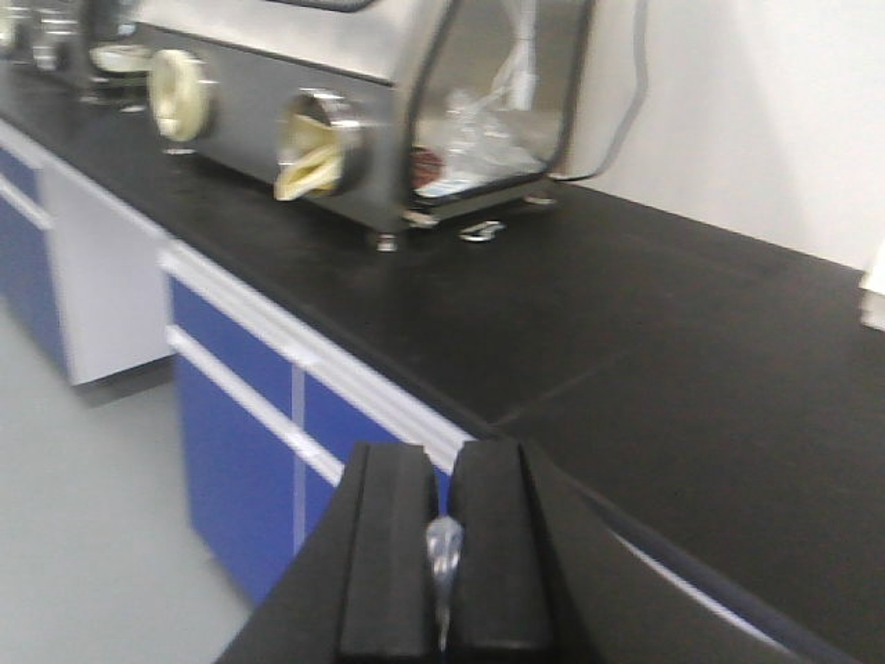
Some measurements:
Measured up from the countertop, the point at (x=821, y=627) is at 0.0 centimetres.
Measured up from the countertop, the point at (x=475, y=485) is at 28.2 centimetres.
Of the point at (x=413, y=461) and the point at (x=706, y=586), the point at (x=706, y=586) is lower.
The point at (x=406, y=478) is 28.0 centimetres above the countertop.
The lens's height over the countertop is 35.3 centimetres.
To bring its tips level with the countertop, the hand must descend 27.1 centimetres.
